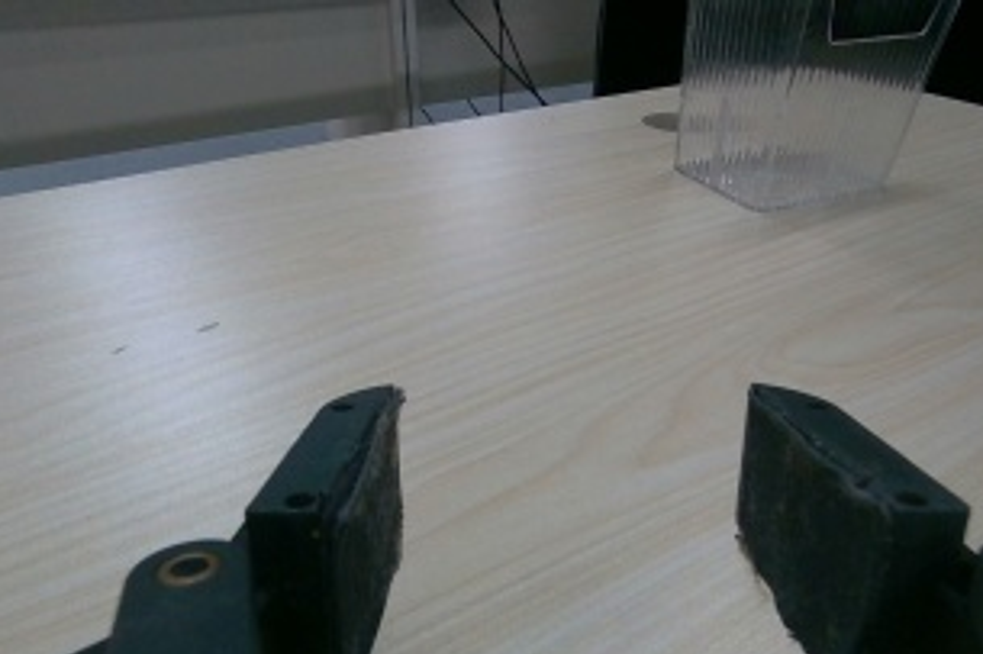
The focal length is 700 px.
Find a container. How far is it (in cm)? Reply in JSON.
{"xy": [804, 69], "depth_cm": 32.8}
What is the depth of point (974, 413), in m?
0.238
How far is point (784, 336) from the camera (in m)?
0.276
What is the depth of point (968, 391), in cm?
24.9
